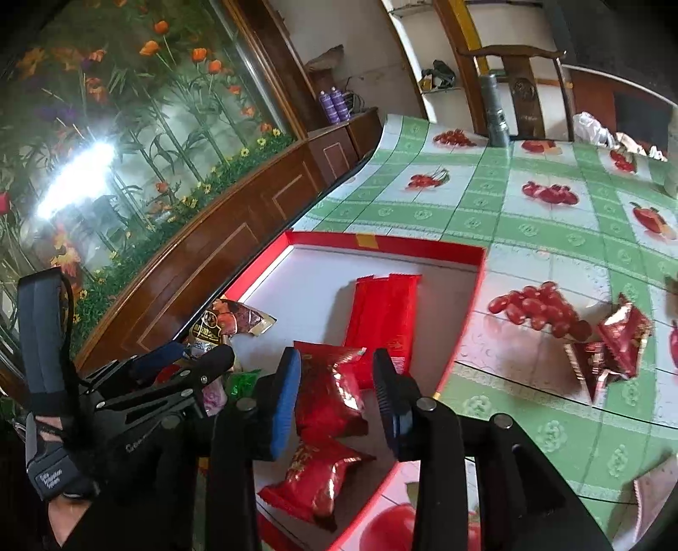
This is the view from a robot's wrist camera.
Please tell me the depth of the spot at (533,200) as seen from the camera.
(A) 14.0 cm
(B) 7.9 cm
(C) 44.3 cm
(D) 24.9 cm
(D)

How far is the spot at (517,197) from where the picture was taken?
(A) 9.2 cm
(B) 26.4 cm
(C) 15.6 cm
(B)

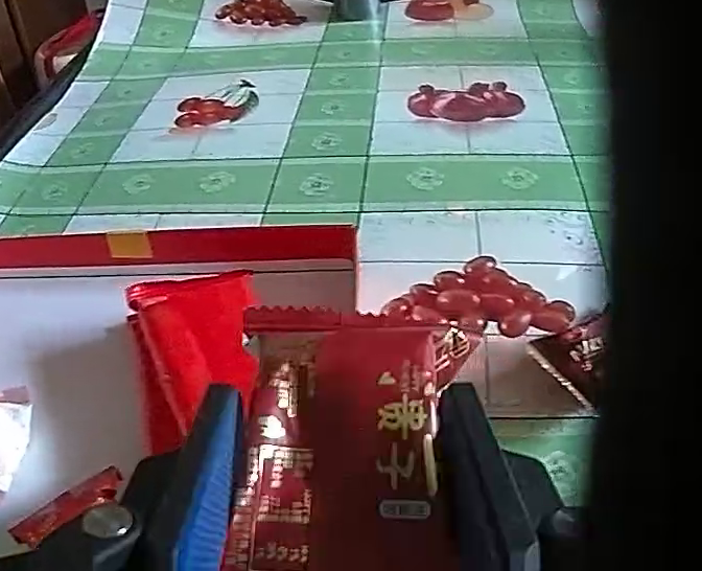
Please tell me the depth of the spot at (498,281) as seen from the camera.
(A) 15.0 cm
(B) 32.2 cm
(B)

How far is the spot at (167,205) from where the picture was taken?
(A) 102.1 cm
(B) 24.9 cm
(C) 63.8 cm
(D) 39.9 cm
(D)

